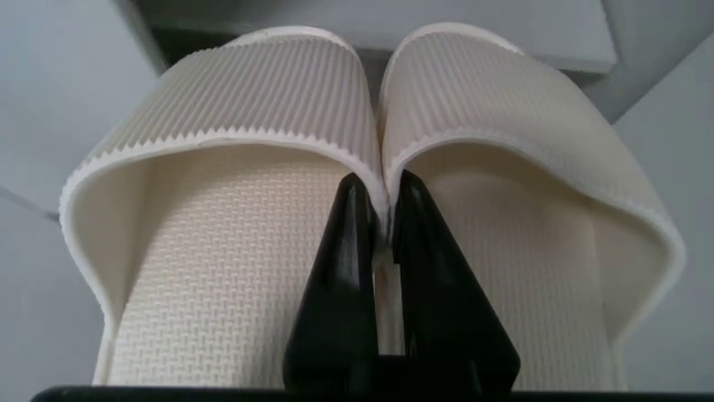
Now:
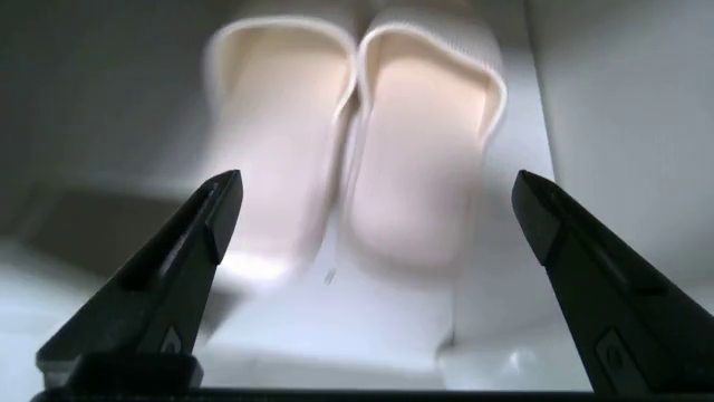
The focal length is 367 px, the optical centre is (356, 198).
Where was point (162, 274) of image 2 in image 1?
on the gripper
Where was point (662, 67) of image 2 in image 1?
out of view
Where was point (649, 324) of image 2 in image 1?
on the gripper
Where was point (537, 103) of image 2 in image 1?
out of view
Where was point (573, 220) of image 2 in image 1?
on the gripper
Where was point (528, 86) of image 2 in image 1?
out of view
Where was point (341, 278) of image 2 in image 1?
hidden
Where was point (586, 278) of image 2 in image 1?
on the gripper
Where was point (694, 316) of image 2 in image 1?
on the gripper
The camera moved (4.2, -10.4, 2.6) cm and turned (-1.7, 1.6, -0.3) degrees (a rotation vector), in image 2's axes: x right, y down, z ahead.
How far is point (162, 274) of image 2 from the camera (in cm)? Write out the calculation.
Same point in image 1: it moves with the camera, so can't triangulate
Depth ≈ 8.0 cm
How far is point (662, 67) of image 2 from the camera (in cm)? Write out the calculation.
Same point in image 1: out of view, so can't triangulate
Depth ≈ 15.2 cm
